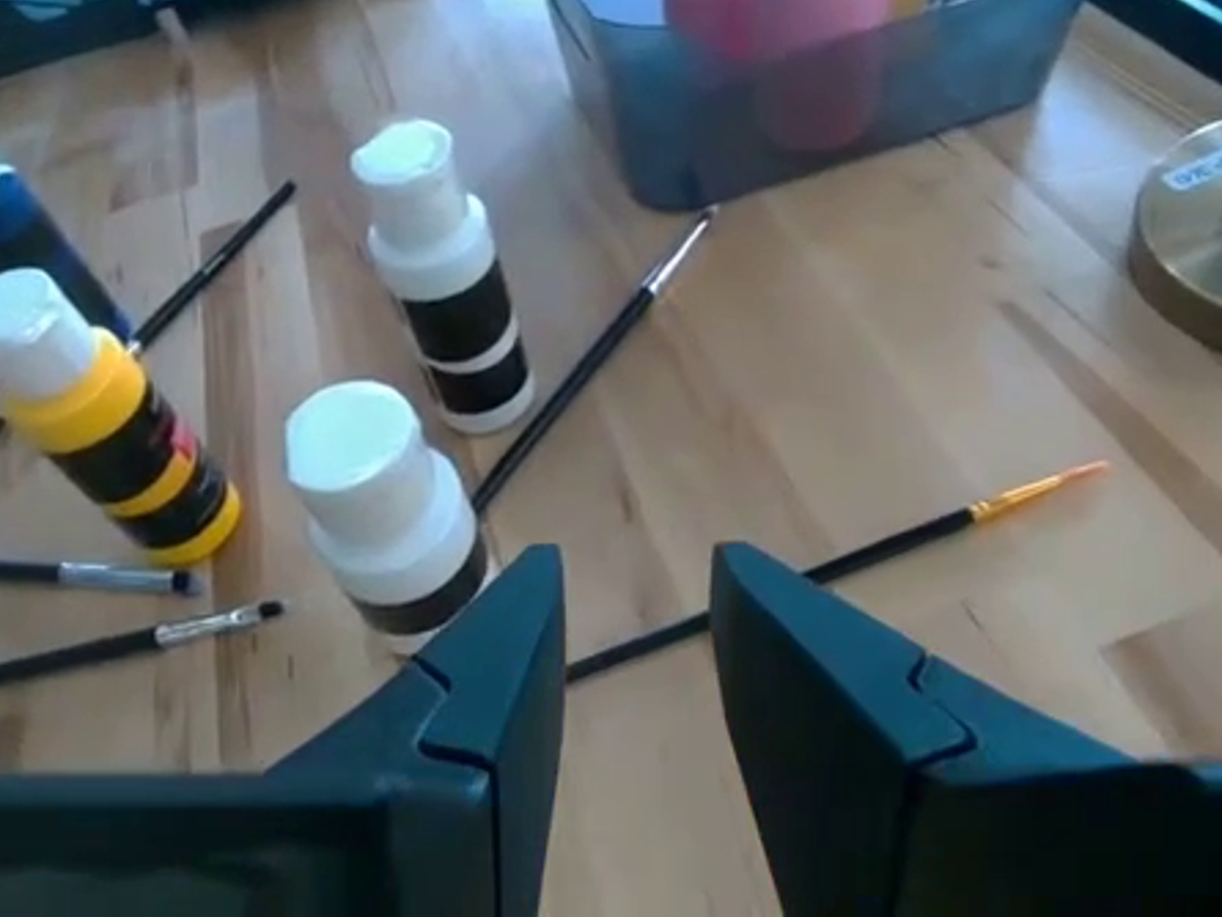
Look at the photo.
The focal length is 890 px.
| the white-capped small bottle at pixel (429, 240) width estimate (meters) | 0.03 |
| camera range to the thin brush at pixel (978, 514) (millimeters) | 244 |
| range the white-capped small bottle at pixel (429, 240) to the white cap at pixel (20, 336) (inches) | 4 |
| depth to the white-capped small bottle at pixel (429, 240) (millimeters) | 232 |
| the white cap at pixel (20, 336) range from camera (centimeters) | 21 |
